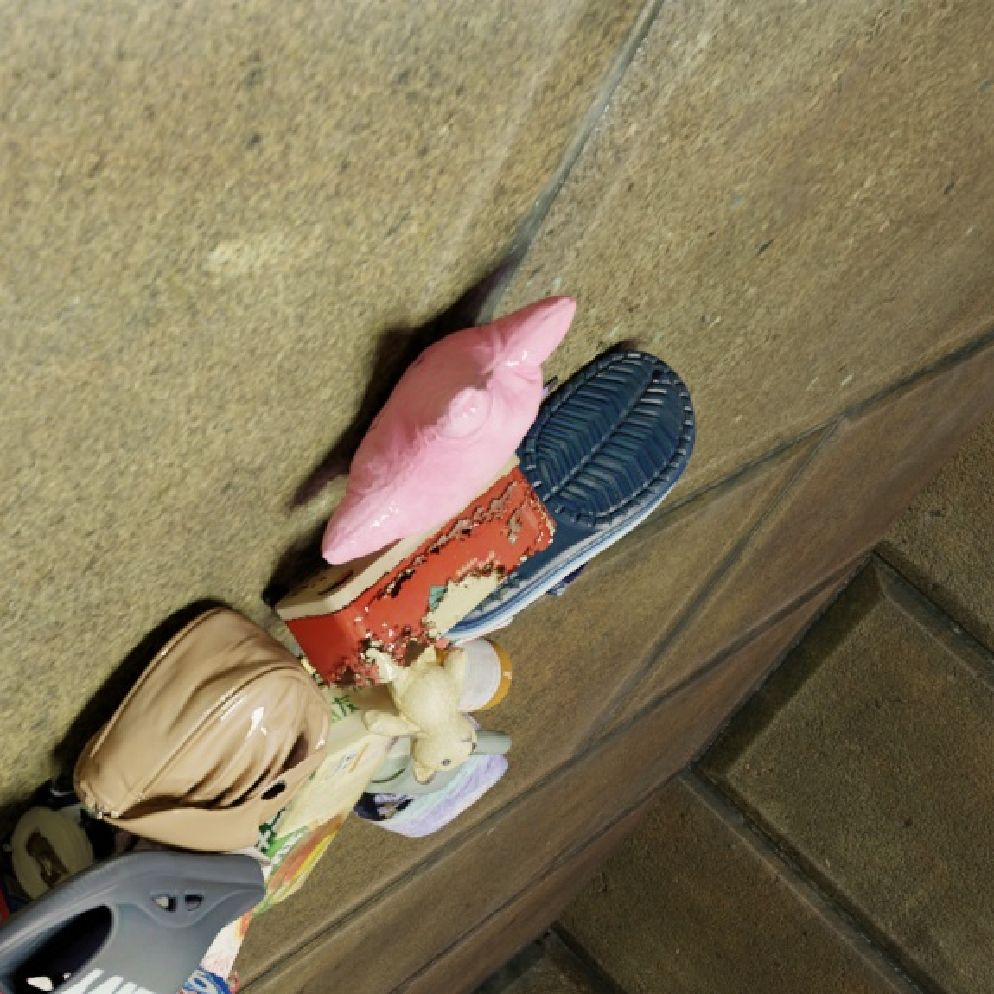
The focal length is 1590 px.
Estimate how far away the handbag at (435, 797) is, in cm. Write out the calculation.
Edges: (475, 721), (404, 836)
Physical size across the line of sight ≈ 12.6 cm
Size in pixels = √((475 − 404)² + (836 − 721)²) = 135 px
Depth = focal length × physical size / size in pixels = 1590 × 12.6 / 135 = 148.4 cm
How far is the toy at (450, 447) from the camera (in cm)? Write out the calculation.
Edges: (571, 297), (328, 564)
Physical size across the line of sight ≈ 20.3 cm
Size in pixels = √((571 − 328)² + (564 − 297)²) = 361 px
Depth = focal length × physical size / size in pixels = 1590 × 20.3 / 361 = 89.4 cm
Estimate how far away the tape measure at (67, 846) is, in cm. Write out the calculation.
Edges: (11, 890), (114, 829)
Physical size across the line of sight ≈ 7.2 cm
Size in pixels = √((114 − 11)² + (890 − 829)²) = 120 px
Depth = focal length × physical size / size in pixels = 1590 × 7.2 / 120 = 95.4 cm
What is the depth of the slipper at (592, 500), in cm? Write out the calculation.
Edges: (688, 392), (446, 637)
Physical size across the line of sight ≈ 23.9 cm
Size in pixels = √((688 − 446)² + (637 − 392)²) = 344 px
Depth = focal length × physical size / size in pixels = 1590 × 23.9 / 344 = 110.5 cm
